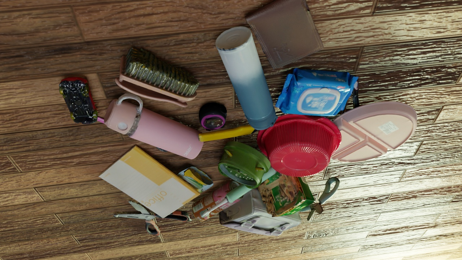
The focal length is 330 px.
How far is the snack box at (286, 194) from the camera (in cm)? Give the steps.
Opposite edges: (263, 201), (306, 183)
Real span parallel to the image plane ≈ 12.7 cm
Span in pixels = √((306 − 263)² + (201 − 183)²) = 47 px
Distance = focal length × real span ÷ span in pixels = 330 × 12.7 ÷ 47 = 89.2 cm
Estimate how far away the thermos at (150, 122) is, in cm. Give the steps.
Opposite edges: (109, 105), (200, 151)
Real span parallel to the image plane ≈ 20.8 cm
Span in pixels = √((200 − 109)² + (151 − 105)²) = 102 px
Distance = focal length × real span ÷ span in pixels = 330 × 20.8 ÷ 102 = 67.3 cm
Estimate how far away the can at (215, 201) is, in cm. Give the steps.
Opposite edges: (192, 210), (238, 184)
Real span parallel to the image plane ≈ 14.5 cm
Span in pixels = √((238 − 192)² + (210 − 184)²) = 53 px
Distance = focal length × real span ÷ span in pixels = 330 × 14.5 ÷ 53 = 90.3 cm
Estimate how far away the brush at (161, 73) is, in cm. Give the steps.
Opposite edges: (121, 59), (195, 96)
Real span parallel to the image plane ≈ 15.1 cm
Span in pixels = √((195 − 121)² + (96 − 59)²) = 83 px
Distance = focal length × real span ÷ span in pixels = 330 × 15.1 ÷ 83 = 60.0 cm
